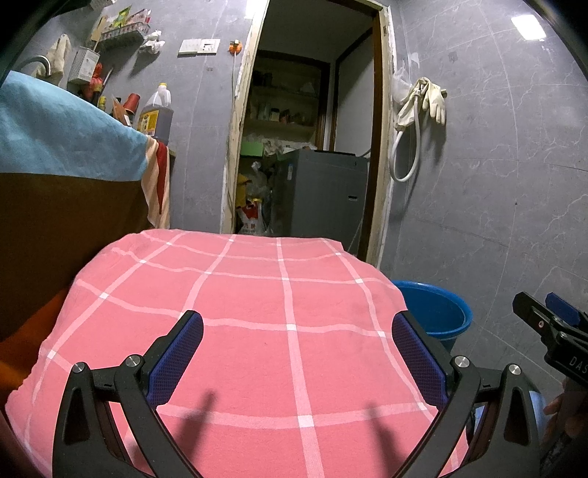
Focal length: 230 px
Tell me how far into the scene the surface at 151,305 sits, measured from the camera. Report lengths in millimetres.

197mm.

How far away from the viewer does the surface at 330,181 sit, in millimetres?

1314mm.

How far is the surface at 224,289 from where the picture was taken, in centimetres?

25.1cm.

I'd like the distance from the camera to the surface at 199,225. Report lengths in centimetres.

83.3cm.

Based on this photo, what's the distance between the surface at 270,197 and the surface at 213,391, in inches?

67.9in.

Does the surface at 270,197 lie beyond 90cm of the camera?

Yes.

